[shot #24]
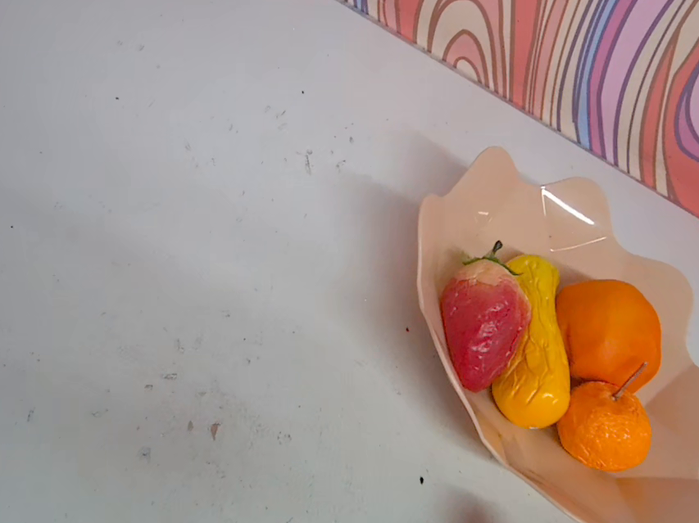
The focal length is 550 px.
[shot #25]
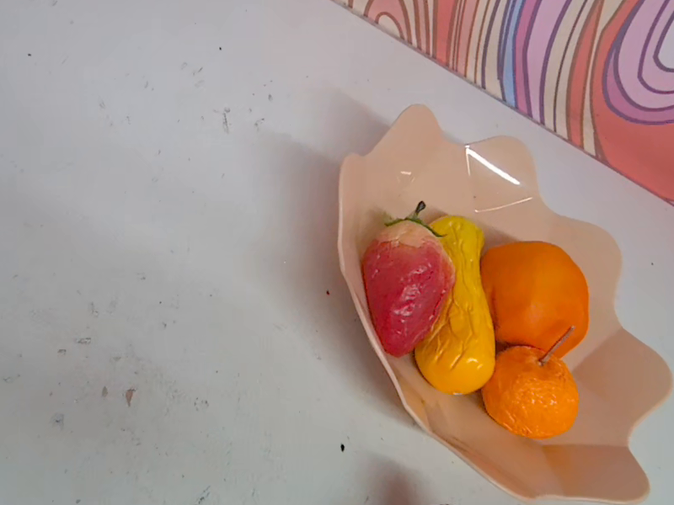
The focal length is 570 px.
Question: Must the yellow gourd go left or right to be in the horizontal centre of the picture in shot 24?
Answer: left

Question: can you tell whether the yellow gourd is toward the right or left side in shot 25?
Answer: right

